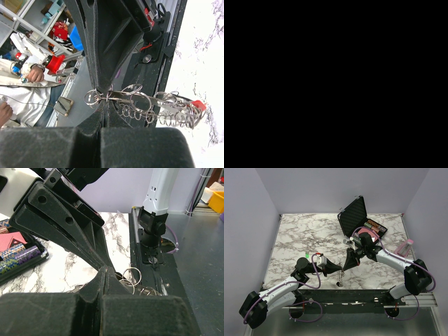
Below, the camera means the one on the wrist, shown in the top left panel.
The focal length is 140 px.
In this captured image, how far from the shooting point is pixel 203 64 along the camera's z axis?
1.001 feet

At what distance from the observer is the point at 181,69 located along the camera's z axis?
0.337 meters

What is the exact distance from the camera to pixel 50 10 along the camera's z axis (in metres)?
1.918

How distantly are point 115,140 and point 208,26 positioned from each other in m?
0.420

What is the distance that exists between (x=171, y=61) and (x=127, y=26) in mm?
278

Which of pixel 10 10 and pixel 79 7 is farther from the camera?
pixel 10 10

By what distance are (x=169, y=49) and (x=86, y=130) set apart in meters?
0.391

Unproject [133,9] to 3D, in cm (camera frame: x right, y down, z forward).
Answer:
(2.0, -7.4, 13.3)

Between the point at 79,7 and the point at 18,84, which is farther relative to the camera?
the point at 18,84

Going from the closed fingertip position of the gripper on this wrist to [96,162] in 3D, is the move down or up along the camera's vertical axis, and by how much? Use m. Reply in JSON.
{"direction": "down", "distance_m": 0.018}

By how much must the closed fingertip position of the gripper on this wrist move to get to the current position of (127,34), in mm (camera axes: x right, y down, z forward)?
(23, -75, 2)

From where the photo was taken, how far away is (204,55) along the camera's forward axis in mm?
312

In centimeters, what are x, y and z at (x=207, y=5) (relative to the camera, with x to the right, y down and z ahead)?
(25.7, -21.6, 37.1)

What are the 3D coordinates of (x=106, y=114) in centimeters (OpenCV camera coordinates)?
(-0.5, 2.2, 10.1)

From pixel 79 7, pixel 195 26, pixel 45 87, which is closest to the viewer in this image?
pixel 79 7

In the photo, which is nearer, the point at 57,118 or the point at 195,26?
the point at 195,26

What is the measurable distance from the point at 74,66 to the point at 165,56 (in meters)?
0.571

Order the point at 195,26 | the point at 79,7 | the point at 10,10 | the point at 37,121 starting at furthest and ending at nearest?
the point at 10,10 → the point at 37,121 → the point at 195,26 → the point at 79,7

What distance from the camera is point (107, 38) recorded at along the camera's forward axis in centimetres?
13.3

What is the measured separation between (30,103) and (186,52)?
0.984 meters

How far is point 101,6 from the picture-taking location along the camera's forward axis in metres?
0.127

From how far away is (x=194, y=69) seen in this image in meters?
0.315

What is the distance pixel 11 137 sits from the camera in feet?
0.107

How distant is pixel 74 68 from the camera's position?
30.13 inches

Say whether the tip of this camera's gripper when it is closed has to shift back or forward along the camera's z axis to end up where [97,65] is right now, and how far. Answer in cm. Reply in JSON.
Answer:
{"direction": "back", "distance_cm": 2.2}

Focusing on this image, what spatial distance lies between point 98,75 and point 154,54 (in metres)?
0.332

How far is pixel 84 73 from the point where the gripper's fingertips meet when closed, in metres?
0.570
